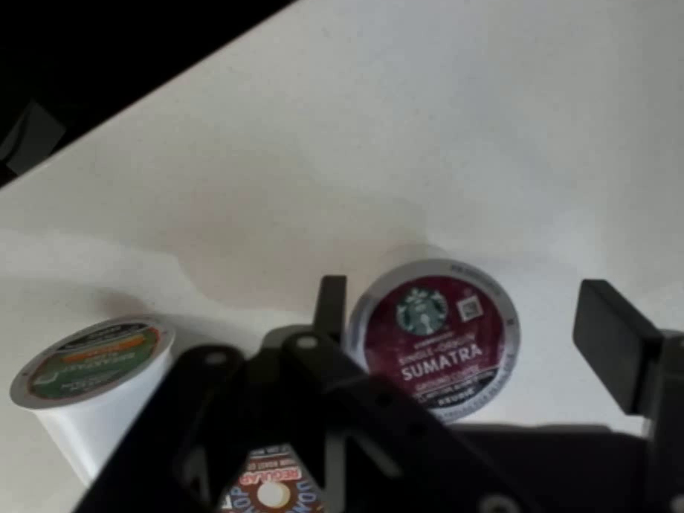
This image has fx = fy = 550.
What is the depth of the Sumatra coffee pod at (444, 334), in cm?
18.8
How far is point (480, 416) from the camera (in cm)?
22.3
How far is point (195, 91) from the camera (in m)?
0.19
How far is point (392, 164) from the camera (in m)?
0.20
